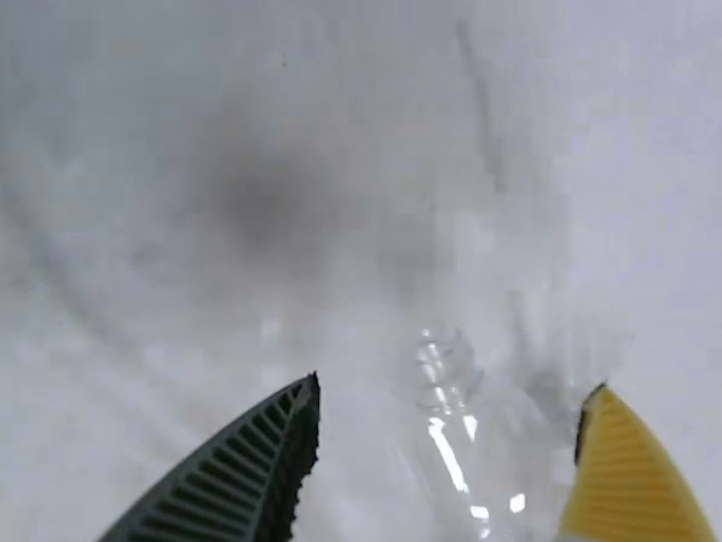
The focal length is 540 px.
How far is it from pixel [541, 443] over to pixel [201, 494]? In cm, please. 12.4 cm
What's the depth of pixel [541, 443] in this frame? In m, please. 0.176 m
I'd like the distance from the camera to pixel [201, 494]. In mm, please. 86 mm
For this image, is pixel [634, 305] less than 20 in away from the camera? yes
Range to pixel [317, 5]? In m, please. 0.126 m
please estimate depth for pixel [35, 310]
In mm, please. 124 mm
